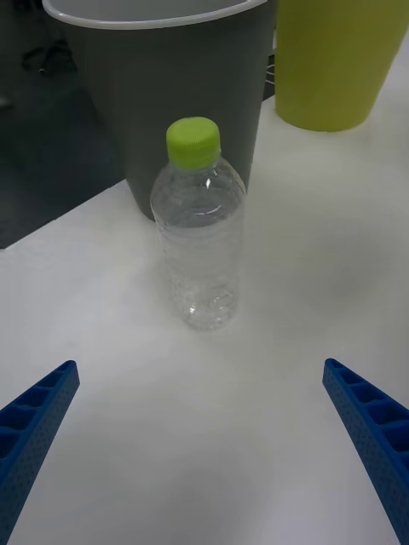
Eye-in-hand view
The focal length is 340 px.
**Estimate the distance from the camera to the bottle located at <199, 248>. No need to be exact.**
234 mm

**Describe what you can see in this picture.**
A clear bottle with a lime-green cap stands on a white table in front of a dark gray bin, with a yellow-green container behind and two blue gripper fingers at the lower edges.

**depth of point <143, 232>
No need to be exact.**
428 mm

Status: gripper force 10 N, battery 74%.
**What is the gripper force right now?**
The gripper force is 10 N.

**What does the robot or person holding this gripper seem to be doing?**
The gripper seems to be reaching toward a plastic bottle, probably to pick it up.

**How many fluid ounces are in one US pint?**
16 fluid ounces

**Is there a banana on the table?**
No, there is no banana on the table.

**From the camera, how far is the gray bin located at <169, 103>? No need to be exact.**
279 mm

